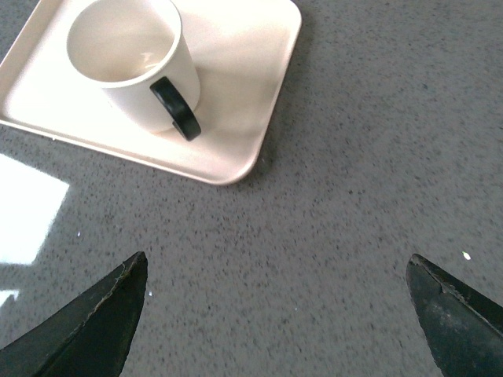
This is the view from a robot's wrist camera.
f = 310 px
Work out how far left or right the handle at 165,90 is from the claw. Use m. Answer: 0.074 meters to the left
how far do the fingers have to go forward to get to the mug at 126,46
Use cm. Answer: about 24.2 centimeters
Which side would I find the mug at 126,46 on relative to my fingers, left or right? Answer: left
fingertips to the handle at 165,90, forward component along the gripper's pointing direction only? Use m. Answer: about 0.167 meters
